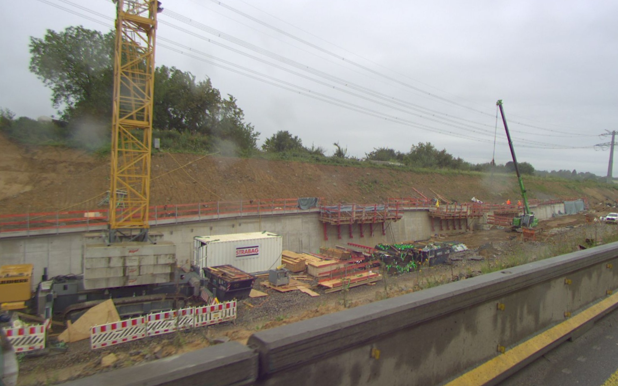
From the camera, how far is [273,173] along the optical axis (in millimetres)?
48927

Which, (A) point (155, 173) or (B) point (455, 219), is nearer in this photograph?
(A) point (155, 173)

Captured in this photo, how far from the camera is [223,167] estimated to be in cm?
4561

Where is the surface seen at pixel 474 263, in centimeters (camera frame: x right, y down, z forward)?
(1425, 581, 3433)

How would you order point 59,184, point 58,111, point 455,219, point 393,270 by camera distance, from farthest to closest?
point 455,219, point 58,111, point 59,184, point 393,270

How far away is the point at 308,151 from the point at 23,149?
41.7 m

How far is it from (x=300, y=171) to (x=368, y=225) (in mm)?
11465

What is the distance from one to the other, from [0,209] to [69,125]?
77.3 feet

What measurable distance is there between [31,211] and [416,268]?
96.7ft

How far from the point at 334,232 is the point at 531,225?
30070mm

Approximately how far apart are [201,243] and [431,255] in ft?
60.0

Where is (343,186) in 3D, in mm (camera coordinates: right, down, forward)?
(4663, -895, 53192)

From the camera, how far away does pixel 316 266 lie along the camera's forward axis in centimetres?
2952

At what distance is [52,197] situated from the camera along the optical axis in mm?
32476

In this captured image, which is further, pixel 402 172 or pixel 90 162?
pixel 402 172

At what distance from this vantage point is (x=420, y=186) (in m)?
64.9

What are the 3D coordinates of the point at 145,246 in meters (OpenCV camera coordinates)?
(-7.93, 2.53, 19.85)

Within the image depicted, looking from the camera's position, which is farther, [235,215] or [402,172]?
[402,172]

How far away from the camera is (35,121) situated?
2336 inches

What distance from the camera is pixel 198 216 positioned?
3424 cm

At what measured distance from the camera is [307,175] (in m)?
52.0

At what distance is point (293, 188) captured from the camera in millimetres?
47331

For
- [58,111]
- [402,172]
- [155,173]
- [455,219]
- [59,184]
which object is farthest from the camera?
[402,172]
